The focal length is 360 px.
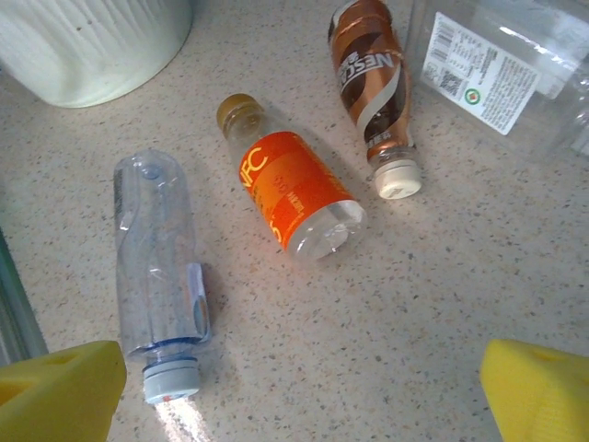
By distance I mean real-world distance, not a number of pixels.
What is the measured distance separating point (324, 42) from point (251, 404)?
1.105 feet

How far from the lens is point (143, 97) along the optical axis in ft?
1.259

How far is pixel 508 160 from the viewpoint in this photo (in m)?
0.273

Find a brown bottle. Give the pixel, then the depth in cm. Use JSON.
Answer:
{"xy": [373, 83], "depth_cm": 26.4}

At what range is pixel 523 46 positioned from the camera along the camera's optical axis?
220 mm

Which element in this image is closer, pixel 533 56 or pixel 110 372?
pixel 110 372

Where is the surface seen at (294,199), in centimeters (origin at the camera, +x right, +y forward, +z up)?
(-0.1, 22.2, 1.6)

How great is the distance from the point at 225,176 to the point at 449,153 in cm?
18.8

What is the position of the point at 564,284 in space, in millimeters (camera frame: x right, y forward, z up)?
(173, 229, -38)

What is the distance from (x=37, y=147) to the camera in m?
0.380

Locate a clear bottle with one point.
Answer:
(156, 267)

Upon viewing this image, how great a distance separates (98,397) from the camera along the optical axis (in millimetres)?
83

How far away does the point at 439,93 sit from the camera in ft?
0.954

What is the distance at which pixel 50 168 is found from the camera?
1.190 feet

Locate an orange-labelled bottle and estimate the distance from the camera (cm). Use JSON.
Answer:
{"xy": [290, 189], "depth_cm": 22.7}

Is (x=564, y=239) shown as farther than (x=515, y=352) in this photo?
Yes

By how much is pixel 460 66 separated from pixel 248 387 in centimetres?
27.1

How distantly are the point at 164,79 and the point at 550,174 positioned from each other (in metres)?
0.374

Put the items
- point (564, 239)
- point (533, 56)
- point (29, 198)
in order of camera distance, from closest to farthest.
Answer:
1. point (533, 56)
2. point (564, 239)
3. point (29, 198)

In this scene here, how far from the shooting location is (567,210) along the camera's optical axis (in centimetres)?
24.9
